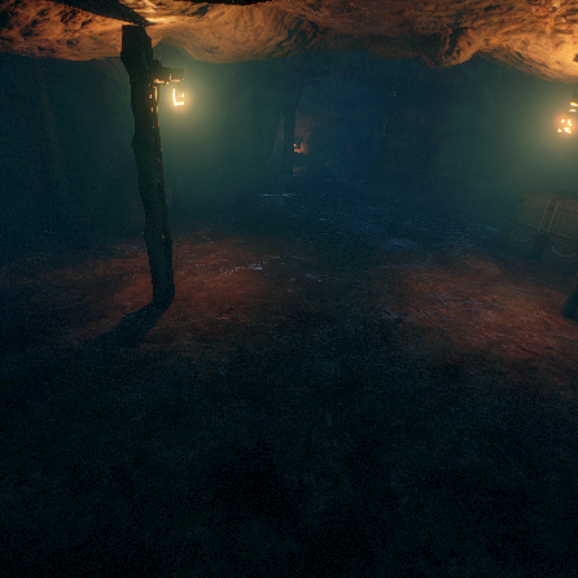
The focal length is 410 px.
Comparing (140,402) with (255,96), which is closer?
(140,402)

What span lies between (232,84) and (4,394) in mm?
14154

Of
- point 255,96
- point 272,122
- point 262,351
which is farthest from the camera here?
point 272,122

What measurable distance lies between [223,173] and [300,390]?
1336cm

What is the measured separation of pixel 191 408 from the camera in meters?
5.71

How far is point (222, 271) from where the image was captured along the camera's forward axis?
1009cm

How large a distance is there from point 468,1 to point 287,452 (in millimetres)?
7057

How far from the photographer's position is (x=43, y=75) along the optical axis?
10.8 m

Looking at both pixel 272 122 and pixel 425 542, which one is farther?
pixel 272 122

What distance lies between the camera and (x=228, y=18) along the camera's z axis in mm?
8894

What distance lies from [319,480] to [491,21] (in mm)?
7636

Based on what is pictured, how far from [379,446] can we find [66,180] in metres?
11.2

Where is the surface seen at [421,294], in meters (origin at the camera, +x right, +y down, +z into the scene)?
(3.05, 0.17, 9.58)

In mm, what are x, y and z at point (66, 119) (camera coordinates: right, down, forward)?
(-6850, -5152, 13201)

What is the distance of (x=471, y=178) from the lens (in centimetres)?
1599

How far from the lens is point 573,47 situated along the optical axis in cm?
719

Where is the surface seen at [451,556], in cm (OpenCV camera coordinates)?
(166, 274, 404)

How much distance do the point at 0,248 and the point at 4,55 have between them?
497 cm

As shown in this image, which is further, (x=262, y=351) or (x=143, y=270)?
(x=143, y=270)

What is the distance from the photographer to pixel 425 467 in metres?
5.04

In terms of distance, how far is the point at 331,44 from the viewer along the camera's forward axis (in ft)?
33.6

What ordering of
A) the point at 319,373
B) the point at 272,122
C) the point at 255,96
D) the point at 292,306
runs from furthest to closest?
the point at 272,122
the point at 255,96
the point at 292,306
the point at 319,373

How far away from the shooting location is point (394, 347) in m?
7.60
